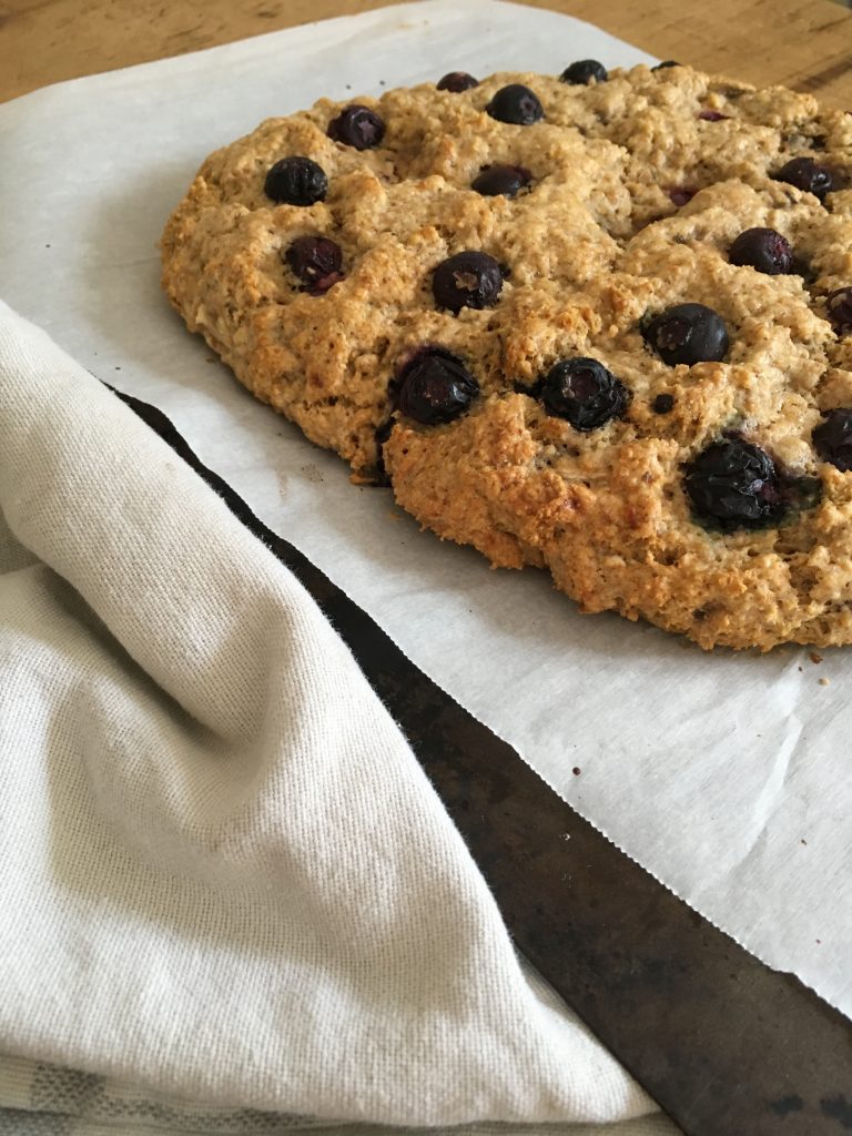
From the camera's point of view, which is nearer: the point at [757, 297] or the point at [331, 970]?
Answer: point at [331, 970]
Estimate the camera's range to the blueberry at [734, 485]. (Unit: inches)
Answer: 10.0
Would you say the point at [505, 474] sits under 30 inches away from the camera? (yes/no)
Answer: Yes
